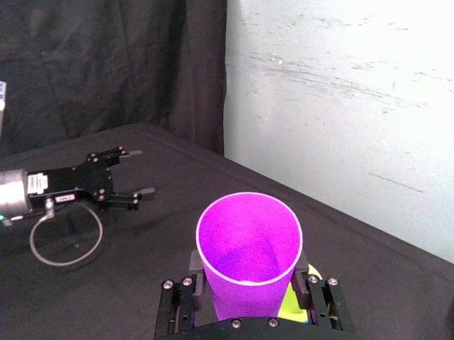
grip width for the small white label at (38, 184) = 0.02 meters
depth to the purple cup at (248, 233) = 0.19 meters
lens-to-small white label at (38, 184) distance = 0.34 meters
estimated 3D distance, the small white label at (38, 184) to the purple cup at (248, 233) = 0.30 meters
